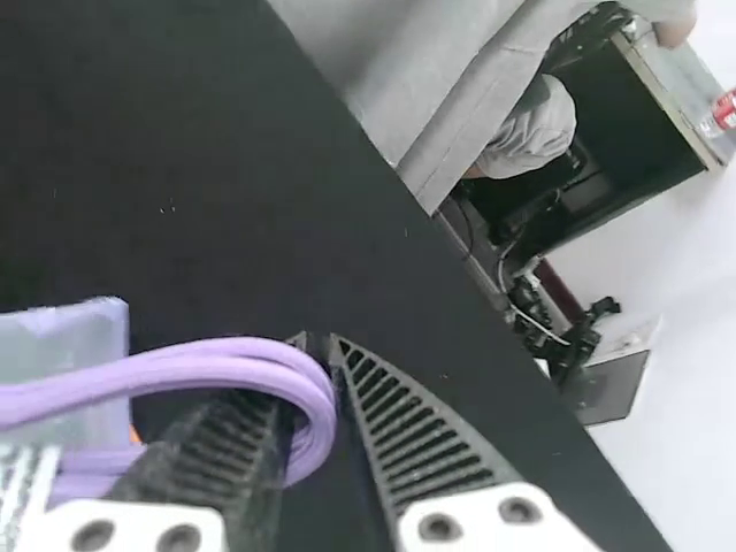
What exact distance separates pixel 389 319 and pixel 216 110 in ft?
0.683

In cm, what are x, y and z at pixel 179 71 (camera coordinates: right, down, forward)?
(-13.8, -15.2, 39.6)

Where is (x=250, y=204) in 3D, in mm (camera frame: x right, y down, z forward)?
(-81, -49, 380)

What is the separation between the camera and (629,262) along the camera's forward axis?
4.715 ft

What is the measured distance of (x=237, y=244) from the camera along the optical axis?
35.9 centimetres

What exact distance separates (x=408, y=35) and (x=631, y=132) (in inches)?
35.03

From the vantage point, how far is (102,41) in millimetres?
369

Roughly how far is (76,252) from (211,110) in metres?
0.156

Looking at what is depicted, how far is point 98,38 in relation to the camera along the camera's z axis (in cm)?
36.8

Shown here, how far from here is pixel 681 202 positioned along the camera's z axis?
1.292 metres

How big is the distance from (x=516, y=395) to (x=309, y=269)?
0.212m

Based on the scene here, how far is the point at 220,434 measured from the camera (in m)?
0.095

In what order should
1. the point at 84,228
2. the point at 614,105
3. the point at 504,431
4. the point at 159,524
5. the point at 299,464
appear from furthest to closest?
the point at 614,105, the point at 504,431, the point at 84,228, the point at 299,464, the point at 159,524

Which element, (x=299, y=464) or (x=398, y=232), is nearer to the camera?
(x=299, y=464)

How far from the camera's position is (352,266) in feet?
1.341

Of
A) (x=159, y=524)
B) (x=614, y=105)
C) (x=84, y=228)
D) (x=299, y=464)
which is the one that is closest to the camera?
(x=159, y=524)

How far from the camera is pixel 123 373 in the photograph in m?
0.100

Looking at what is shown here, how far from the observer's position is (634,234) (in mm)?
1383

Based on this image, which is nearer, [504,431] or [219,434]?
[219,434]

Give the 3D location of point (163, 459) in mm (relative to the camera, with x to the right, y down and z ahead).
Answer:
(-33, 32, 88)

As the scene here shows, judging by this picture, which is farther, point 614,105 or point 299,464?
point 614,105

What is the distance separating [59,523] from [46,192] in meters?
0.283
